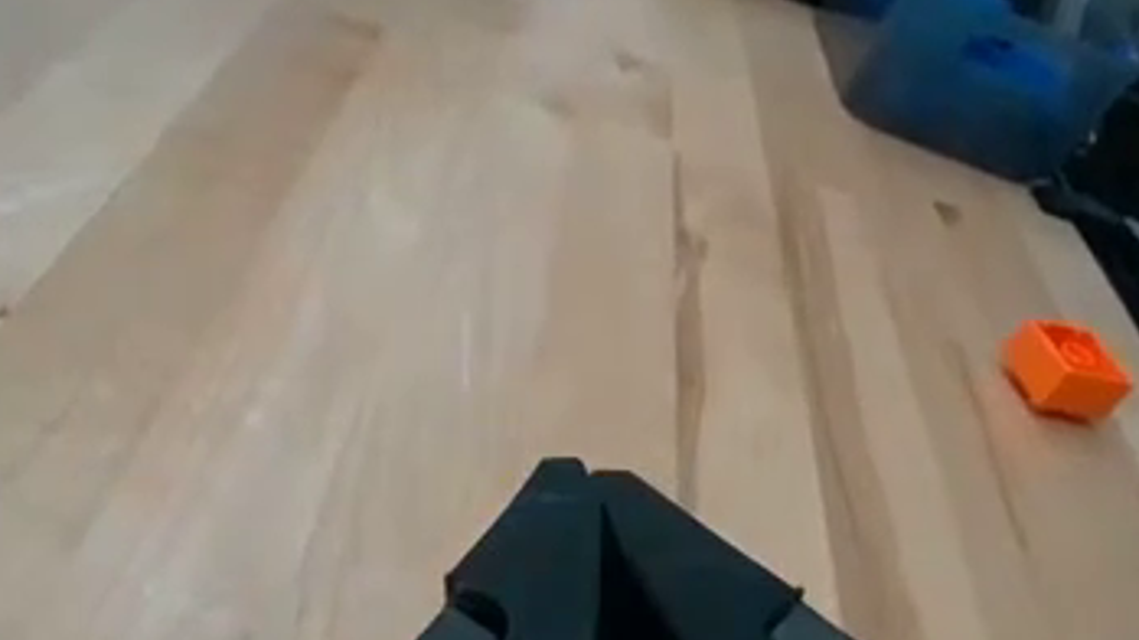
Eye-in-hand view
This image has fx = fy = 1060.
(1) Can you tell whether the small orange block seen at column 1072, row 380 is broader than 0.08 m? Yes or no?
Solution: no
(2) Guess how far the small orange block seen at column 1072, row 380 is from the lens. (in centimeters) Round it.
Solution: 40 cm
